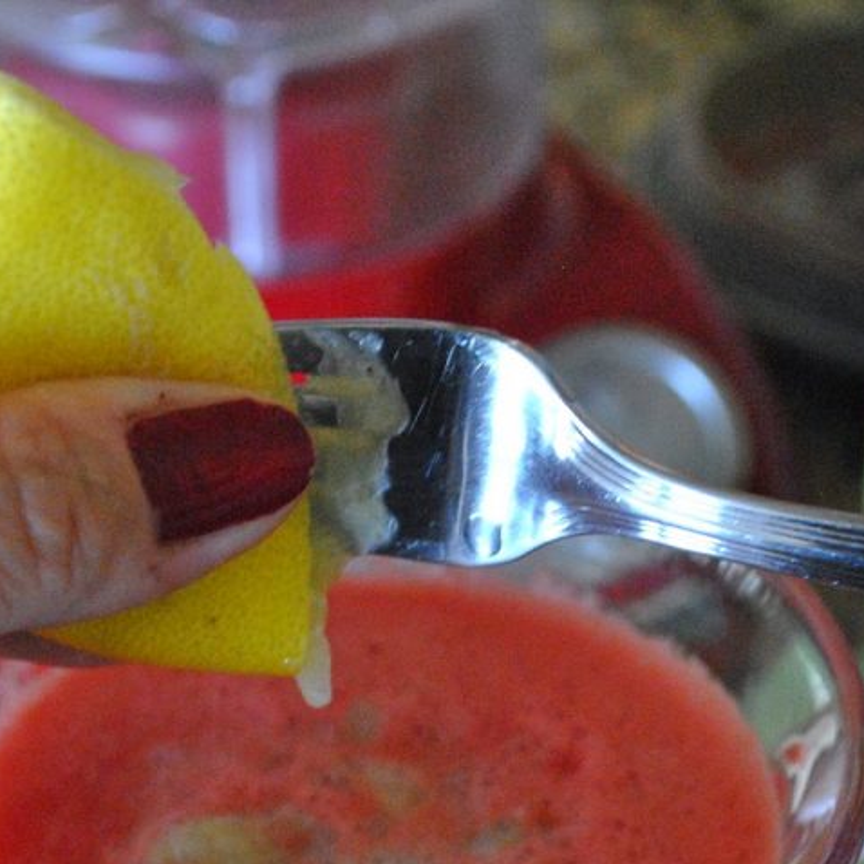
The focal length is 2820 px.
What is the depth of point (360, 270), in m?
0.457
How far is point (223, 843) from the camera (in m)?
0.306
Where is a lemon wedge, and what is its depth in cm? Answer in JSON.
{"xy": [85, 309], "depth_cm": 27.6}
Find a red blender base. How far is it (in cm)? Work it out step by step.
Pixel: (557, 284)
Opposite edges: (266, 284), (747, 342)
Size in pixels = sqrt((747 - 266)^2 + (342 - 284)^2) = 484 px
True size ≈ 8.2 cm
Distance = focal length * true size / size in pixels = 2820 * 8.2 / 484 = 47.8 cm
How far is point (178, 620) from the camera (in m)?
0.288
